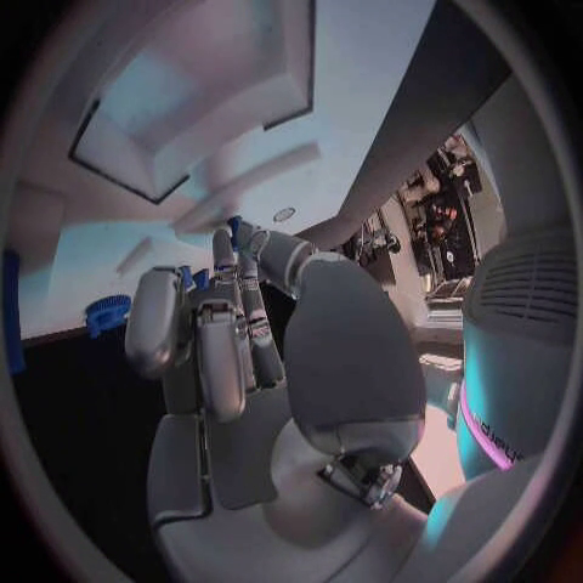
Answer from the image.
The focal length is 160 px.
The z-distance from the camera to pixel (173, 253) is 12.0 cm.
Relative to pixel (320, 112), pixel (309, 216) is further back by 13.2 cm.
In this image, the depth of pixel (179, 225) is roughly 9.5 cm.
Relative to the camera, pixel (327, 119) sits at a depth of 6.8 cm.
